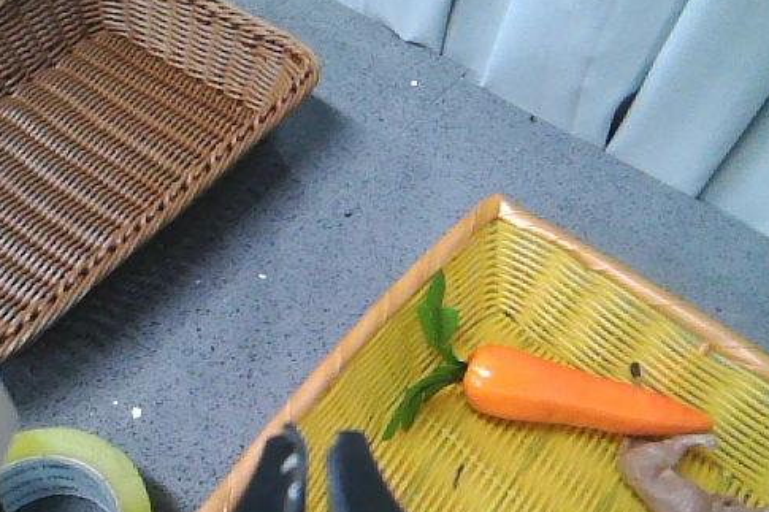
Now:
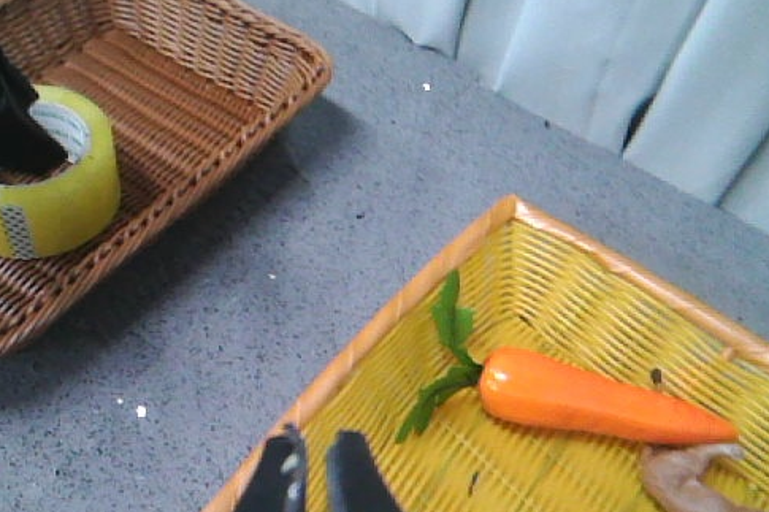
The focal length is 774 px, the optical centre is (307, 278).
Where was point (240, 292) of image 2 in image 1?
[231, 292]
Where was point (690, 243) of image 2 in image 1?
[671, 236]
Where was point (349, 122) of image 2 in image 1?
[337, 120]
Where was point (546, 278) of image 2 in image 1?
[529, 275]
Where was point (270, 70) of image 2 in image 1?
[259, 71]
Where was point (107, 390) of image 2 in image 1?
[102, 392]
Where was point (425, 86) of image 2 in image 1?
[412, 82]
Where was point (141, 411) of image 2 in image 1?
[137, 412]
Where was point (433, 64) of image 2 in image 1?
[420, 59]
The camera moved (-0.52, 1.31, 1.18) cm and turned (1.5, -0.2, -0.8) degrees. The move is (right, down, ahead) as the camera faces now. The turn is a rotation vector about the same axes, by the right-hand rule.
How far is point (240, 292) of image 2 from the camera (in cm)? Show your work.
In image 1: (231, 292)
Lens distortion: small
With the camera's turn undone = (231, 292) rotated by (-1.5, 0.2, 0.8) degrees = (233, 311)
Disparity in y = 311 - 292 = 19 px
Pixels from centre = 311 - 278 = 33 px
Depth = (focal length * move down - pixels from centre * move ahead) / disparity = (774 * 1.31 - 33 * 1.18) / 19 = (1013.94 - 38.94) / 19 = 975 / 19 = 51.3 cm
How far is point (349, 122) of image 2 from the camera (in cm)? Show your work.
In image 1: (337, 120)
Lens distortion: small
With the camera's turn undone = (337, 120) rotated by (-1.5, 0.2, 0.8) degrees = (342, 141)
Disparity in y = 141 - 122 = 19 px
Pixels from centre = 141 - 278 = -137 px
Depth = (focal length * move down - pixels from centre * move ahead) / disparity = (774 * 1.31 - (-137) * 1.18) / 19 = (1013.94 - (-161.66)) / 19 = 1175.6 / 19 = 61.9 cm
